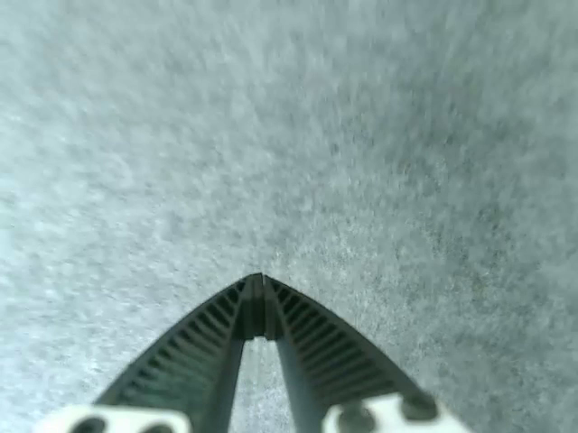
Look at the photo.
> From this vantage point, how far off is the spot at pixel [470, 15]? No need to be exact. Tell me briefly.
The camera is 24 centimeters from the spot at pixel [470, 15].
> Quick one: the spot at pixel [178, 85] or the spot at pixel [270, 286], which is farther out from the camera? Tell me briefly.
The spot at pixel [178, 85] is deeper.
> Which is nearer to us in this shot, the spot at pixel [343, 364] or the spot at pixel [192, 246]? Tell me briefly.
The spot at pixel [343, 364], it seems.
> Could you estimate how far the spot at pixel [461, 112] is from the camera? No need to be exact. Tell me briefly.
That's 25 centimeters.
